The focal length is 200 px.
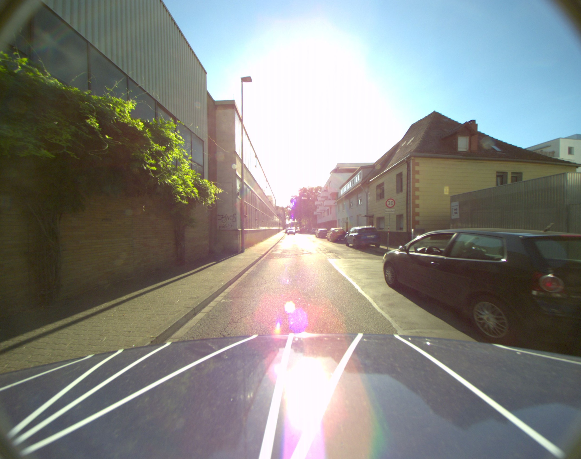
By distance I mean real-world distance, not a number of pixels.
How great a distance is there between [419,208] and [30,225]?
16148 millimetres

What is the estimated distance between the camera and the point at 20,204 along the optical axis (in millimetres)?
3363

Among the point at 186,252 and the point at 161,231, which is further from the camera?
the point at 186,252

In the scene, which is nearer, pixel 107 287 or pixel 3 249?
pixel 3 249

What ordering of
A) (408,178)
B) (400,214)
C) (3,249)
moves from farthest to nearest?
(400,214)
(408,178)
(3,249)

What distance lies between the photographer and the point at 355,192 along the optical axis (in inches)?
1021

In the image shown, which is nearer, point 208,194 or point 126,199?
point 126,199

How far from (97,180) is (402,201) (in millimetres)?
15688

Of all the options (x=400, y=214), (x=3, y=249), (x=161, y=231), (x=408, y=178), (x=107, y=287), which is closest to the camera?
(x=3, y=249)

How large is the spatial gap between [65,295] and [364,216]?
75.0 feet

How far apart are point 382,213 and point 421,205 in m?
4.88

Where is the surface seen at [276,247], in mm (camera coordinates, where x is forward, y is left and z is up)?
(17872, 1347, -1393)

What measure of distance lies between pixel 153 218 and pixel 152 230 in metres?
0.39

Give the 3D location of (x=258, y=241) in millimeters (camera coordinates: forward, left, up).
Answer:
(19097, 3146, -928)

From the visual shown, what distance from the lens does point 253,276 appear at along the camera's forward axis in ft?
24.2

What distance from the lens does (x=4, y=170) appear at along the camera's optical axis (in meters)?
2.79

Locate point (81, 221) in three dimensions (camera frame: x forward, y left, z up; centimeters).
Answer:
(435, 449, 21)

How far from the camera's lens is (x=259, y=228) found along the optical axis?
2076 cm

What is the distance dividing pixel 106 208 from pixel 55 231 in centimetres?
118

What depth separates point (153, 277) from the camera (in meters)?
6.26

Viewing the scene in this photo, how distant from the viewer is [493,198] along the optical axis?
8019mm

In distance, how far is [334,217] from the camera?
4404cm

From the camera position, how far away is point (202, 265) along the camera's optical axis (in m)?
8.43
